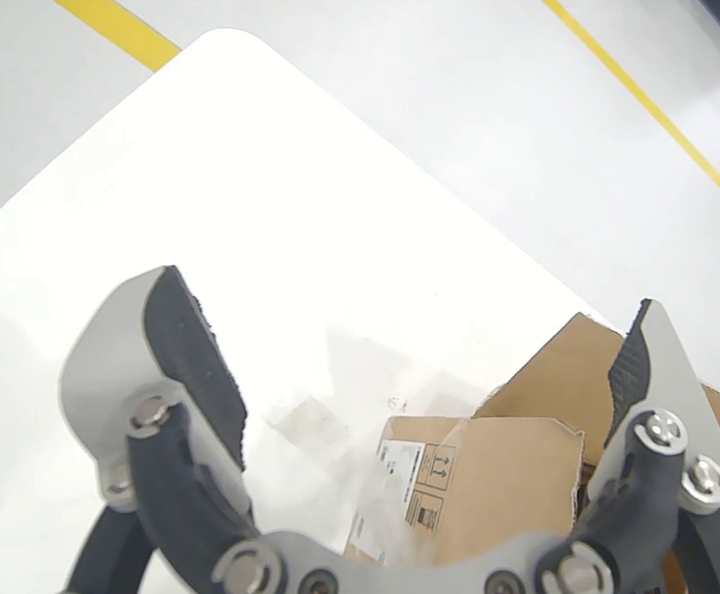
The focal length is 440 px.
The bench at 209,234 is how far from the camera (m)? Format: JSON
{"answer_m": 0.459}

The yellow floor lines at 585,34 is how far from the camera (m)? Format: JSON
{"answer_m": 1.845}

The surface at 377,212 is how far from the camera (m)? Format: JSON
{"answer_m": 0.533}

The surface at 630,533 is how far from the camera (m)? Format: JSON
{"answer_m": 0.065}

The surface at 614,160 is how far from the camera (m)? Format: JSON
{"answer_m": 1.733}

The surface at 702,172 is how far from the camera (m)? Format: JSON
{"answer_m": 1.979}

